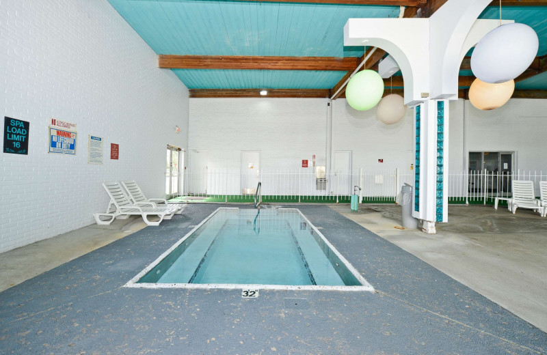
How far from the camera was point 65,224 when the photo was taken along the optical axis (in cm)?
465

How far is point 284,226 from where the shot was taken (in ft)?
19.7

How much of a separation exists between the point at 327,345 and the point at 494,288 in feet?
7.10

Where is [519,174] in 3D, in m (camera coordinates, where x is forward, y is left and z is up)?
(11.30, -10.84, 0.14)

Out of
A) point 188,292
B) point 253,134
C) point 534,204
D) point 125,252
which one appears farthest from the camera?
point 253,134

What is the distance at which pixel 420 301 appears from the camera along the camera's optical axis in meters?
2.37

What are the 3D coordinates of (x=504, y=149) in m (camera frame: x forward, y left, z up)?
(11.66, -10.50, 1.29)

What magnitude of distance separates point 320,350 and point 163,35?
8.15 m

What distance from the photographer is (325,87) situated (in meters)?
11.4

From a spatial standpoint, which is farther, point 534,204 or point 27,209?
point 534,204

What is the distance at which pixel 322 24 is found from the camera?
21.6 feet

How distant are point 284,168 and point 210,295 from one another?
954 centimetres

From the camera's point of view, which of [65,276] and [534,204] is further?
[534,204]

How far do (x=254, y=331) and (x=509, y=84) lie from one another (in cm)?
576

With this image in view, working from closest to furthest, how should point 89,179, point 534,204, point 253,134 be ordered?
point 89,179 → point 534,204 → point 253,134

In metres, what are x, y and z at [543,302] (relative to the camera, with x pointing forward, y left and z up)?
(2.42, -2.55, -1.18)

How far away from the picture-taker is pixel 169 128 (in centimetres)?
946

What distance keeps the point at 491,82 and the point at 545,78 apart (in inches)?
426

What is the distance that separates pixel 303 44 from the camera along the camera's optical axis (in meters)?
7.64

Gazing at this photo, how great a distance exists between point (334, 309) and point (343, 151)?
1031 cm

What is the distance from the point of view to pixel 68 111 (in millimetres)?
4641

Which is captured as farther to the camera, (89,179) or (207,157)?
(207,157)

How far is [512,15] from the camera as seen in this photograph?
20.4ft
